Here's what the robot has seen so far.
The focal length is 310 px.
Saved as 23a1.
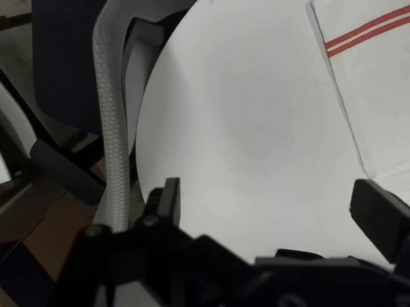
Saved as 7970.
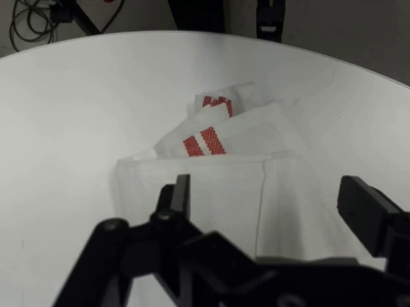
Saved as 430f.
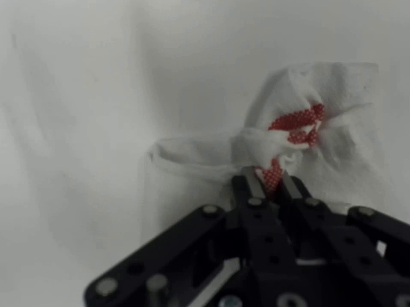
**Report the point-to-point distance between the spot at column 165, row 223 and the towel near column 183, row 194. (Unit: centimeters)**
Looks like 2.4 cm.

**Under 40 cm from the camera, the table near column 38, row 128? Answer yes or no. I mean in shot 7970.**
Yes

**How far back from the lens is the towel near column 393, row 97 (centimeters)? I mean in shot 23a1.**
The depth is 51.0 cm.

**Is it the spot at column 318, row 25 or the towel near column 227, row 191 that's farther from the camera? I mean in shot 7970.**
The farther one is the spot at column 318, row 25.

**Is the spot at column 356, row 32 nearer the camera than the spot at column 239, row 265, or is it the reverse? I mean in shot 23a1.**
Should be the spot at column 239, row 265.

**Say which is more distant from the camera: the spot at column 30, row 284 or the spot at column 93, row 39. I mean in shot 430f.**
I think the spot at column 30, row 284.

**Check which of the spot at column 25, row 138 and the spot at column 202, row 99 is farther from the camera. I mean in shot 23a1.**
That would be the spot at column 25, row 138.

